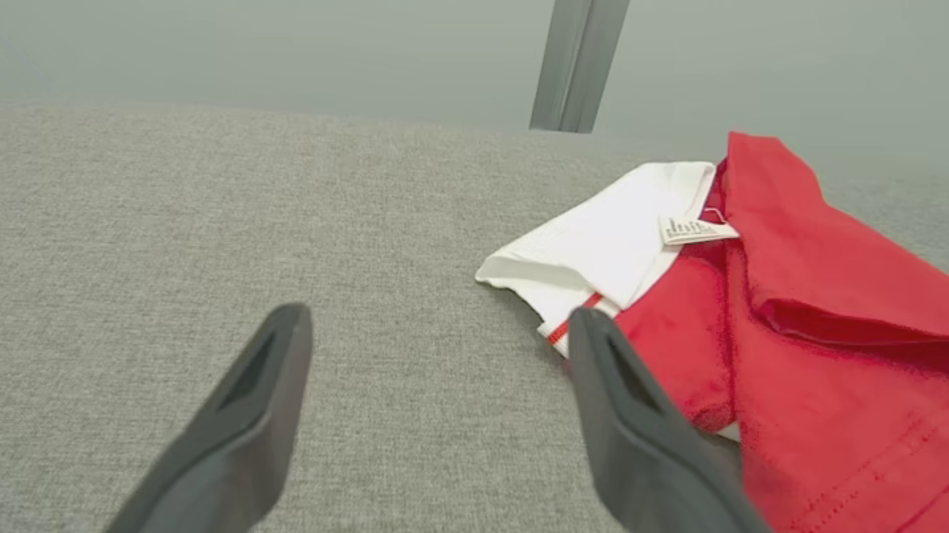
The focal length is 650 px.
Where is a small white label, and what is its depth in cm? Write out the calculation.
Pixel: (680, 229)
Endpoints: (661, 231), (736, 231)
Size in pixels = 736 - 661 = 75 px
True size ≈ 3.1 cm
Distance from the camera = focal length × true size / size in pixels = 650 × 3.1 / 75 = 26.9 cm
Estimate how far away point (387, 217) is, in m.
0.303
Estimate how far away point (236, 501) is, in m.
0.075
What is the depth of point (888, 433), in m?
0.188
